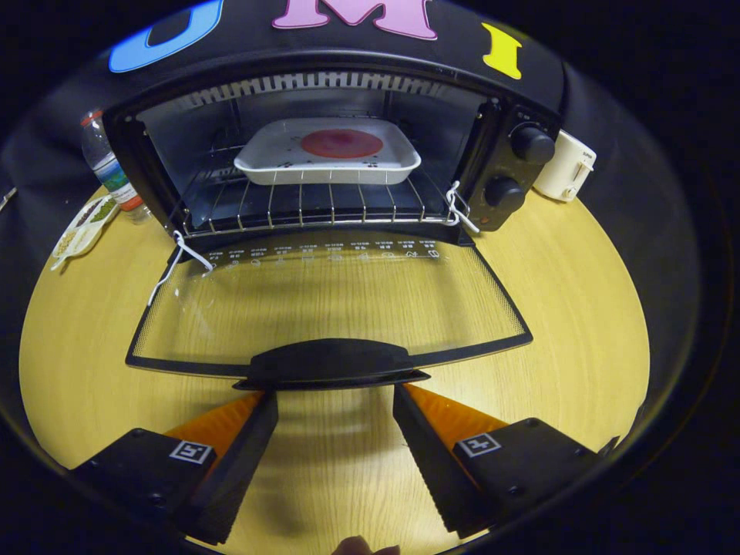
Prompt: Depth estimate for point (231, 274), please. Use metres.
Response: Close to 0.207 metres.

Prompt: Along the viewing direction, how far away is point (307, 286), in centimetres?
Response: Around 20.9 centimetres.

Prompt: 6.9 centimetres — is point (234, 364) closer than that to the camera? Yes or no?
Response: no

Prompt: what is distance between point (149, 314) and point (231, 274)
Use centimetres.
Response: The distance is about 9.8 centimetres.

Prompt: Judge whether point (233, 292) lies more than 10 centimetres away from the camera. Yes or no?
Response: yes

